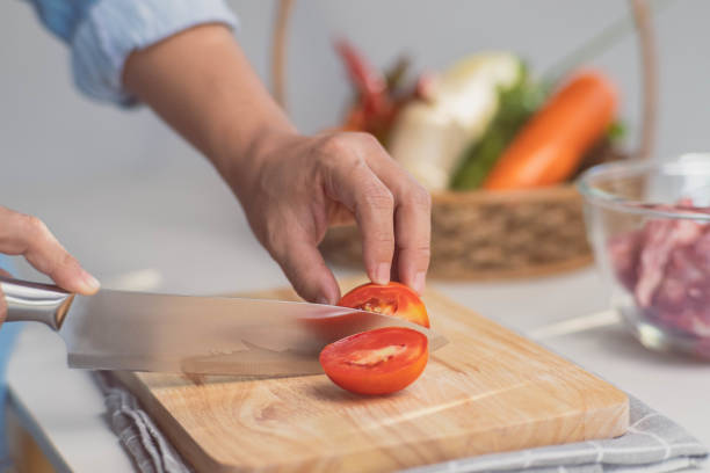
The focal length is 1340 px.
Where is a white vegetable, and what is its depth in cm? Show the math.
Position in the image: (451, 116)
Opposite edges: (407, 169), (507, 52)
Size in the image = sqrt((507 - 407)**2 + (169 - 52)**2) = 154 px
Actual size ~ 13.2 cm
Depth = focal length * actual size / size in the image = 1340 * 13.2 / 154 = 114.9 cm
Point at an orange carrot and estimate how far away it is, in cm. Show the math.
Position in the image: (557, 135)
Opposite edges: (490, 189), (610, 84)
Size in the image = sqrt((610 - 490)**2 + (189 - 84)**2) = 159 px
Actual size ~ 13.6 cm
Depth = focal length * actual size / size in the image = 1340 * 13.6 / 159 = 114.6 cm
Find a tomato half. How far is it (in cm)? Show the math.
Position in the image: (376, 359)
Opposite edges: (323, 368), (428, 353)
Size in the image = sqrt((428 - 323)**2 + (368 - 353)**2) = 106 px
Actual size ~ 5.7 cm
Depth = focal length * actual size / size in the image = 1340 * 5.7 / 106 = 72.1 cm
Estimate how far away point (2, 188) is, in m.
1.39
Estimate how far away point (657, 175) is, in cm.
92.1
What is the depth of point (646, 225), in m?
0.82
